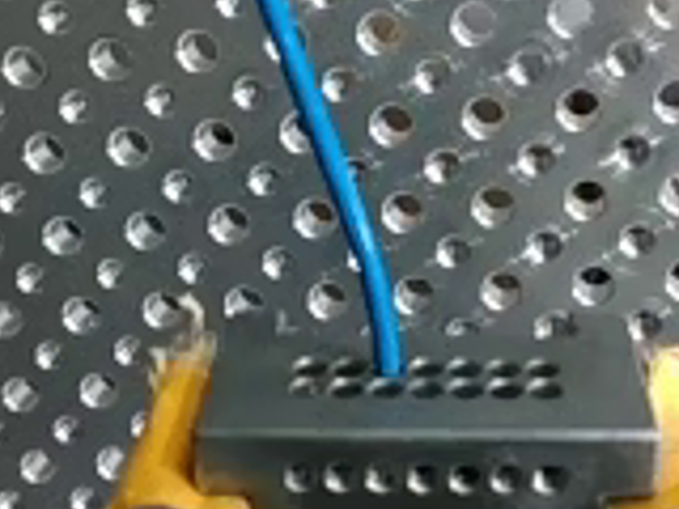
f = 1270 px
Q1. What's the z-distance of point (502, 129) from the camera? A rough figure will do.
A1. 27cm.

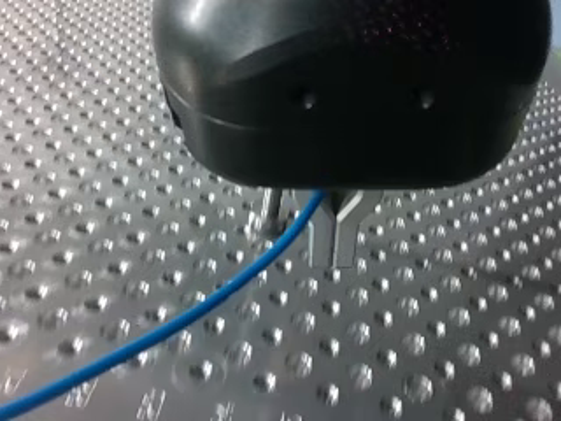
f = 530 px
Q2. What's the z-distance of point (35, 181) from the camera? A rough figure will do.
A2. 24cm.

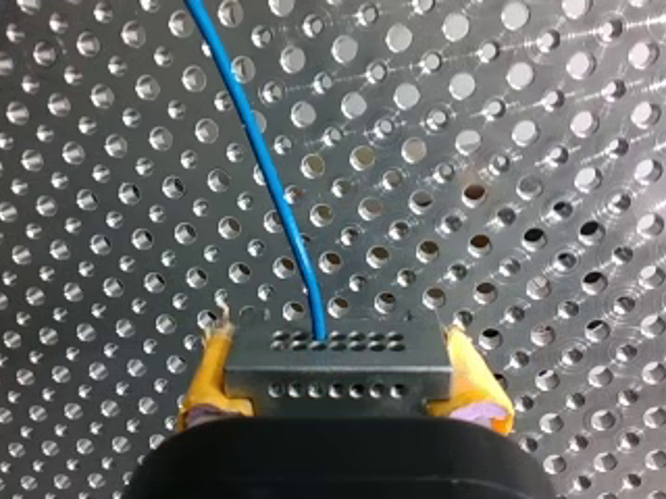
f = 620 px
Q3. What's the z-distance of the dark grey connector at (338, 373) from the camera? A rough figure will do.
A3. 11cm.

